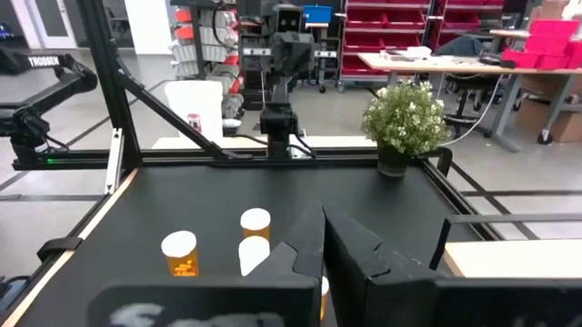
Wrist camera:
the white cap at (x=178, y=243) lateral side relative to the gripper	left
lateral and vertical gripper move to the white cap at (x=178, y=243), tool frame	17.0 centimeters to the left, then 19.2 centimeters down
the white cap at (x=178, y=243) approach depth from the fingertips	24.9 centimeters
